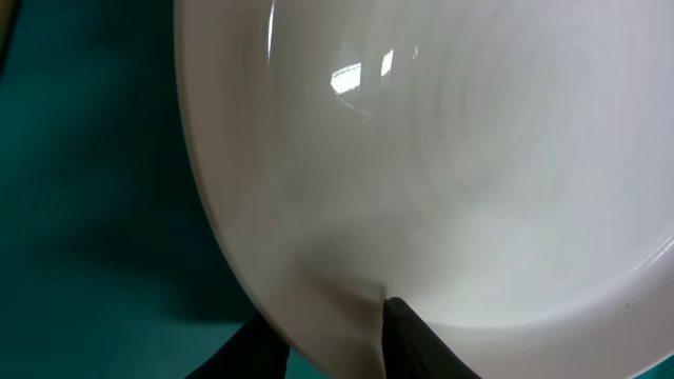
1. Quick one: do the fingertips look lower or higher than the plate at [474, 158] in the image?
lower
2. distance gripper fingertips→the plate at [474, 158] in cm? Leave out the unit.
5.5
